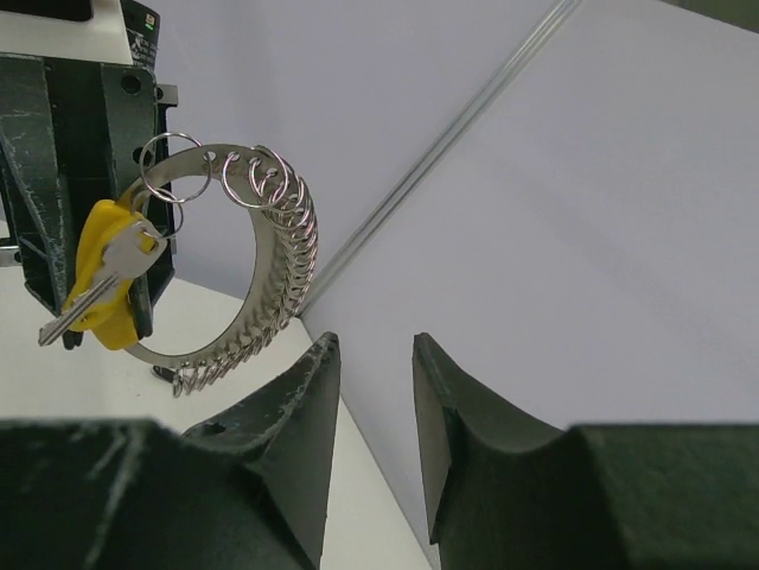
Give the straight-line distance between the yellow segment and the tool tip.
10.2 cm
